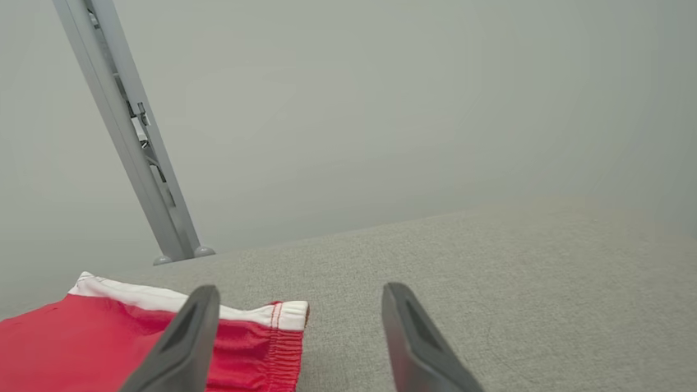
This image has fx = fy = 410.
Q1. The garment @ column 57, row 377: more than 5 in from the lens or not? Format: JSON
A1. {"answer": true}

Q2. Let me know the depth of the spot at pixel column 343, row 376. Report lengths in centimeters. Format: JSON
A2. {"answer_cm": 23.6}

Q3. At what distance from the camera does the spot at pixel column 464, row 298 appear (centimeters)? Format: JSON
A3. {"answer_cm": 30.1}

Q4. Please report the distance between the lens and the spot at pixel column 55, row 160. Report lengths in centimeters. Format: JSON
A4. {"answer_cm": 62.0}

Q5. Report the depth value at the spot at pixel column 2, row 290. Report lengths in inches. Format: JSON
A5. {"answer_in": 26.6}

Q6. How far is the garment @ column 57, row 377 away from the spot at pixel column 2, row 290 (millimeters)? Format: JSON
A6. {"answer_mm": 659}

